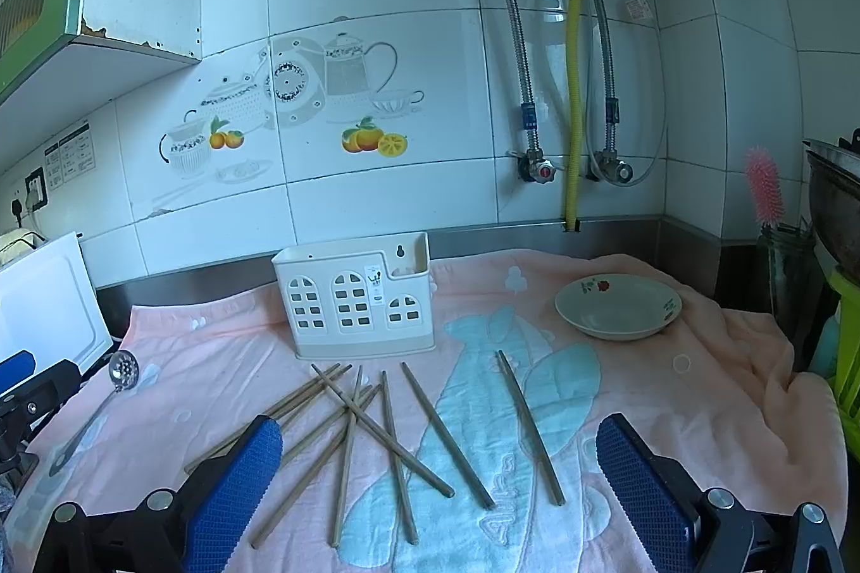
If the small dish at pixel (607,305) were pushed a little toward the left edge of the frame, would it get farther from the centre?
no
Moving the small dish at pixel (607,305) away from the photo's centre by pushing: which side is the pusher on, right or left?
left
